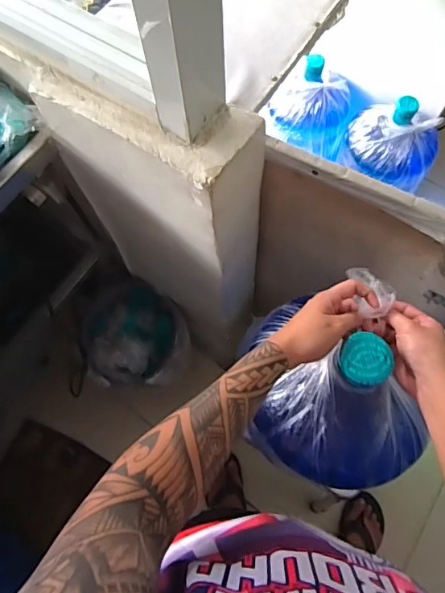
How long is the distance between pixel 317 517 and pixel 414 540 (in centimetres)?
22.6

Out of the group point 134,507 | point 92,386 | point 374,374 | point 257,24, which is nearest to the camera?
point 134,507

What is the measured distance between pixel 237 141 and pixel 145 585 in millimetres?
424

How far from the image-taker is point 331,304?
0.54m

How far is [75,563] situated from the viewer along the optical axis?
0.32m

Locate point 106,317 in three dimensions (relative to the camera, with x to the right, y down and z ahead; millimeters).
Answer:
(-300, 47, 1223)

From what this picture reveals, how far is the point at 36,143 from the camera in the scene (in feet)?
2.21

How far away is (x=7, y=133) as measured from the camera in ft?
2.12

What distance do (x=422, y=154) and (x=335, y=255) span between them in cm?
56.7

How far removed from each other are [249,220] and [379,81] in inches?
32.68

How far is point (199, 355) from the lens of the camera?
4.078 feet

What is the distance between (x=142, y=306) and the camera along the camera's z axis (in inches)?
49.21

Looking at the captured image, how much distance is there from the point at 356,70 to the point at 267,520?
1202 millimetres

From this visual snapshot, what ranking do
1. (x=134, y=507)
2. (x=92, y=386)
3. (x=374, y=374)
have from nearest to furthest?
(x=134, y=507)
(x=374, y=374)
(x=92, y=386)

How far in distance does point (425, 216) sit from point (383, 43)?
33.76 inches

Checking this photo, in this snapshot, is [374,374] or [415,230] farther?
[415,230]

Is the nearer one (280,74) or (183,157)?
(183,157)

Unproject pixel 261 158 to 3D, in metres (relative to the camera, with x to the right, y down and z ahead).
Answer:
(0.052, -0.187, 0.607)

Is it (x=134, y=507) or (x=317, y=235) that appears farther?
(x=317, y=235)

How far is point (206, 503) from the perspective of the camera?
127.6 centimetres

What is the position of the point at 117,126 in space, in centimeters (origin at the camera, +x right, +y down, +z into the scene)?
(-12.8, -20.9, 54.5)

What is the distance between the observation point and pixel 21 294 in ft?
3.84

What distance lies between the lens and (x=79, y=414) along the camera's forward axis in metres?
1.38
